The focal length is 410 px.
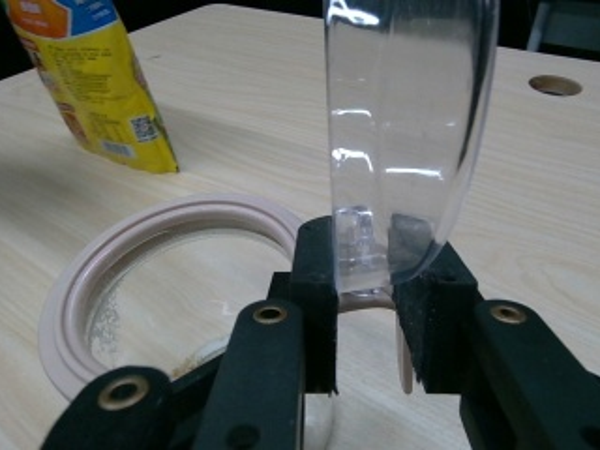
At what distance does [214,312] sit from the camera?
222mm

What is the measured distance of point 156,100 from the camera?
0.424m

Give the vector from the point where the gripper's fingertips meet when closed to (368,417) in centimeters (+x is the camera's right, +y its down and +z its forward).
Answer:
(1.3, 7.7, 6.4)

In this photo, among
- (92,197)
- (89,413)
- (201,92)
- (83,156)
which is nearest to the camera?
(89,413)

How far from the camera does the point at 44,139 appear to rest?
382 millimetres

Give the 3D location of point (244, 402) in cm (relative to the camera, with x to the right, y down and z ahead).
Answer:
(-0.7, 2.3, 5.3)

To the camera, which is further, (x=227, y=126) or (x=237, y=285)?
(x=227, y=126)

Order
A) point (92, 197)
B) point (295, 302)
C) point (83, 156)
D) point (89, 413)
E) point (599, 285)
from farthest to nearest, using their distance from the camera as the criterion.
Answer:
point (83, 156) > point (92, 197) > point (599, 285) > point (295, 302) > point (89, 413)

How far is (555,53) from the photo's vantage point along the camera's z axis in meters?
1.375

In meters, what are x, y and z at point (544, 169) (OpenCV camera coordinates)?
(0.182, -0.041, 0.290)

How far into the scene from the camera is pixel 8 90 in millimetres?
468

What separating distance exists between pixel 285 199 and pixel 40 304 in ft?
0.518

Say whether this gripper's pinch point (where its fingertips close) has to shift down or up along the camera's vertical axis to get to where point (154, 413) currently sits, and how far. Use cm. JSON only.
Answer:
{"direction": "down", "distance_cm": 1.9}

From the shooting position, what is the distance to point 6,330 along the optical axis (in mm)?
227

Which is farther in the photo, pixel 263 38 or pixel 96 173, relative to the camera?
pixel 263 38

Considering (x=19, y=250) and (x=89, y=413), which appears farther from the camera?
(x=19, y=250)

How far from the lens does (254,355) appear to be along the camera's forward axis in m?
0.061

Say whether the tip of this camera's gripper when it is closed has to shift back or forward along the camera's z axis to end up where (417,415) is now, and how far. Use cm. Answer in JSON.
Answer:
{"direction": "forward", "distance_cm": 6.2}

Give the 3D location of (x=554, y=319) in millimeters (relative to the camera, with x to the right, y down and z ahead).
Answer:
(130, 49, 199)

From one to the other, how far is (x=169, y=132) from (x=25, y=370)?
0.228 metres

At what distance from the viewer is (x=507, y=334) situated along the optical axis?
6.5 cm

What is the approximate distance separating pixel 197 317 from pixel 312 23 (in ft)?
1.610

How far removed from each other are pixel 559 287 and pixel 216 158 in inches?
10.17

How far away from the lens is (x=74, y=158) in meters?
0.353

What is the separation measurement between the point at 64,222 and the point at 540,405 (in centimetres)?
30.9

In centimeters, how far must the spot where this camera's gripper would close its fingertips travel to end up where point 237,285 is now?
13.7

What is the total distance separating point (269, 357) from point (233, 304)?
16.8cm
